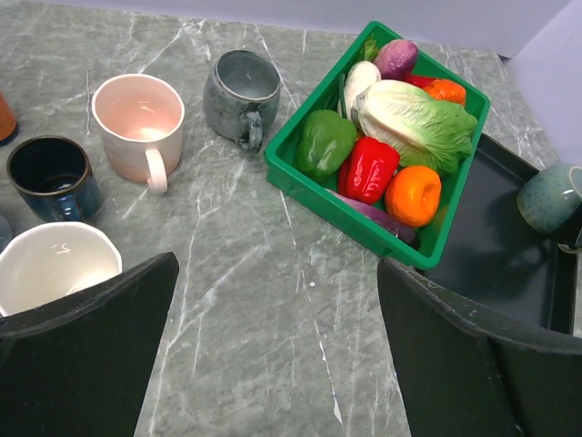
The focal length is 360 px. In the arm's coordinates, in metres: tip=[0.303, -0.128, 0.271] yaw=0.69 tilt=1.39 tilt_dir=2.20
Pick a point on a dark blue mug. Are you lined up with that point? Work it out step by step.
Dark blue mug: at (49, 170)
Going straight down, the gripper lands at: (208, 351)
Error right in the image ≈ -0.181 m
Error up in the image ≈ 0.155 m
Image right, in the arm's axes = (cos(yaw), sin(yaw)) = (cos(0.69), sin(0.69)) = (0.771, 0.637)
Image up, in the arm's axes = (-sin(yaw), cos(yaw)) = (-0.637, 0.771)
Move = error right · image right + error up · image up = -0.181 · (0.771, 0.637) + 0.155 · (-0.637, 0.771) = (-0.238, 0.004) m
New position = tip + move = (0.303, -0.128) + (-0.238, 0.004) = (0.065, -0.124) m
Distance to move = √((-0.238)² + 0.004²) = 0.238 m
Lined up (within 0.02 m)? 0.238 ≥ 0.02, so no
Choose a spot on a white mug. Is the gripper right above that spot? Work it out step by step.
White mug: at (138, 111)
Going straight down, the gripper lands at: (208, 351)
Error right in the image ≈ -0.113 m
Error up in the image ≈ 0.241 m
Image right, in the arm's axes = (cos(yaw), sin(yaw)) = (cos(0.69), sin(0.69)) = (0.771, 0.637)
Image up, in the arm's axes = (-sin(yaw), cos(yaw)) = (-0.637, 0.771)
Move = error right · image right + error up · image up = -0.113 · (0.771, 0.637) + 0.241 · (-0.637, 0.771) = (-0.241, 0.114) m
New position = tip + move = (0.303, -0.128) + (-0.241, 0.114) = (0.062, -0.014) m
Distance to move = √((-0.241)² + 0.114²) = 0.267 m
Lined up (within 0.02 m)? 0.267 ≥ 0.02, so no
